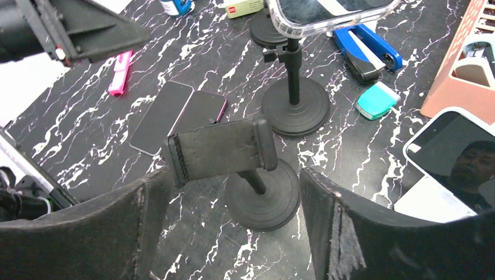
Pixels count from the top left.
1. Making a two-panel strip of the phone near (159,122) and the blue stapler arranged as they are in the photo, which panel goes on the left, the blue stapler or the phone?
the phone
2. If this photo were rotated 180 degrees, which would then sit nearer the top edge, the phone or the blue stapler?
the phone
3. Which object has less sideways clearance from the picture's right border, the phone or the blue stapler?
the blue stapler
